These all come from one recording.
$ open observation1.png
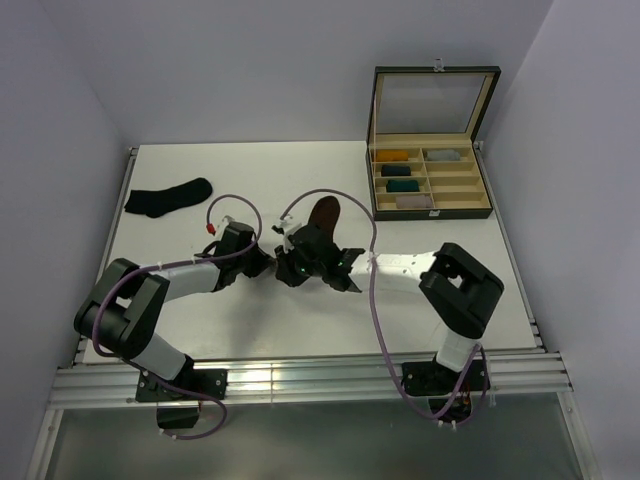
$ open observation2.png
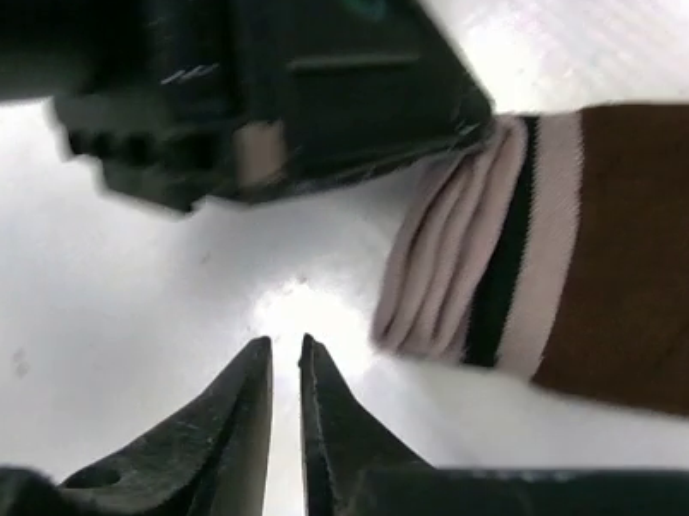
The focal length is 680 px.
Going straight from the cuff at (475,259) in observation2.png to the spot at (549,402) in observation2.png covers 0.05 m.
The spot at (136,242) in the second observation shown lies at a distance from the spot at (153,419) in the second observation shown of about 0.06 m.
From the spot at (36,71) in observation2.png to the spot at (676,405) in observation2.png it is 0.17 m.
